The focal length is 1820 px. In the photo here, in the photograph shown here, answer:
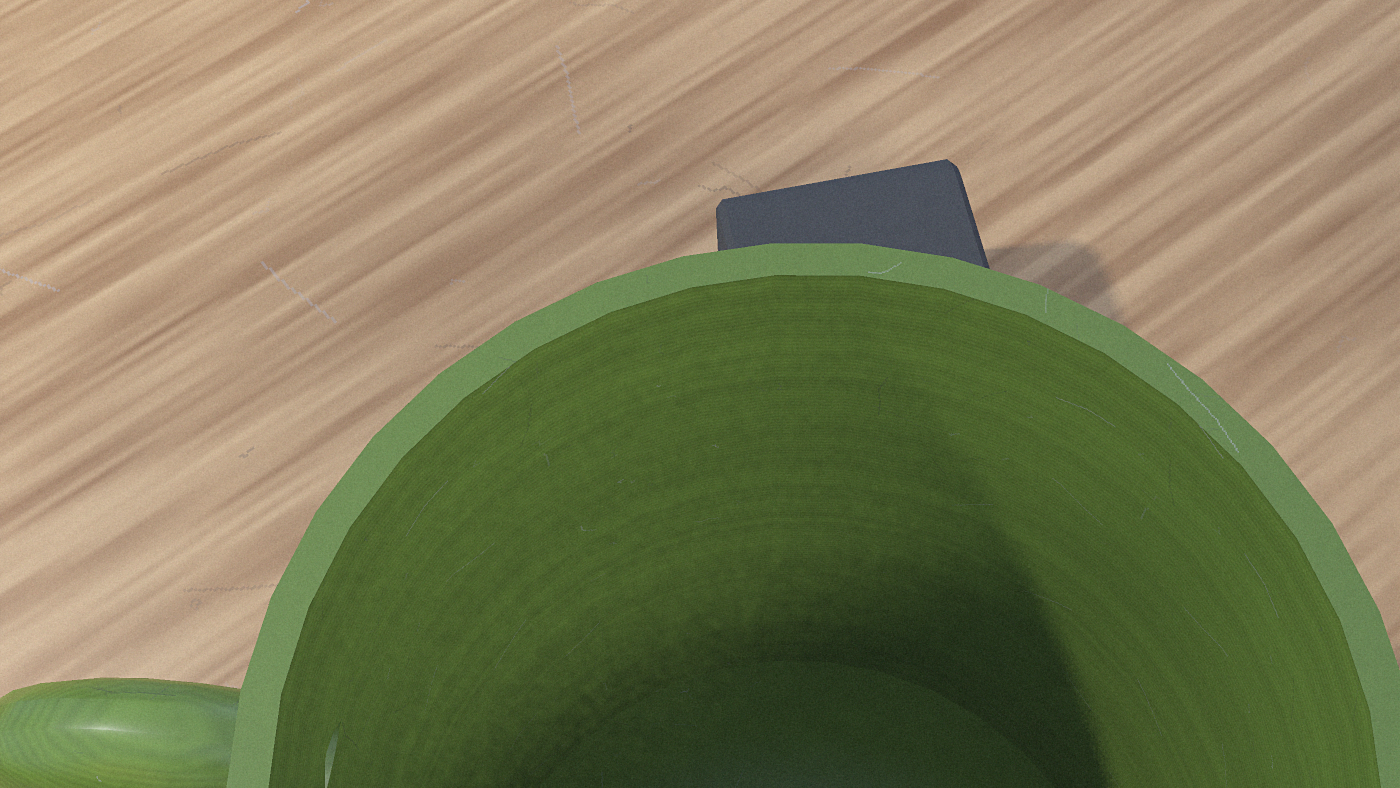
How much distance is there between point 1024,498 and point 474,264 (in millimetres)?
117

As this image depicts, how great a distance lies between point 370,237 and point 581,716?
8.5cm

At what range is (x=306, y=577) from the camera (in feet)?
0.444

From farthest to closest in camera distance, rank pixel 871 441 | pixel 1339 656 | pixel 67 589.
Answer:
pixel 67 589, pixel 871 441, pixel 1339 656

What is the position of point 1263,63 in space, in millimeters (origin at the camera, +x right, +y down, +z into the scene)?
(85, -50, 275)

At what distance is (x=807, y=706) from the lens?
0.228m

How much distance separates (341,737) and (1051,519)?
6.8 centimetres

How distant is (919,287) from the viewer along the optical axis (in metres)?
0.145

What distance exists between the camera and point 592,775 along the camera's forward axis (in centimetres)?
22.5

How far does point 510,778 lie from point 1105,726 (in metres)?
0.068

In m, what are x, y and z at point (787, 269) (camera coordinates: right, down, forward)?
(0.007, -0.010, 0.146)

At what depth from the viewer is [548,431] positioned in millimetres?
156

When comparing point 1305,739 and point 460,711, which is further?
point 460,711

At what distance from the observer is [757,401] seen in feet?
0.542

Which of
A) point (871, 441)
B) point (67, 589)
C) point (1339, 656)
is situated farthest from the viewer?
point (67, 589)

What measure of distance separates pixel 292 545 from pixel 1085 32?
141 mm

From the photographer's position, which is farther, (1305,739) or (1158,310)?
(1158,310)

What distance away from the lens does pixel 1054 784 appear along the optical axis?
0.222m

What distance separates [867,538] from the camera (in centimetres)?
19.3

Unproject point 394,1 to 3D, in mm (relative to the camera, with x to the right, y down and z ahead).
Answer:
(-48, -62, 286)

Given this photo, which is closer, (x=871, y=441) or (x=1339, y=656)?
(x=1339, y=656)

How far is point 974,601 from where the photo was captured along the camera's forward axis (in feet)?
0.646
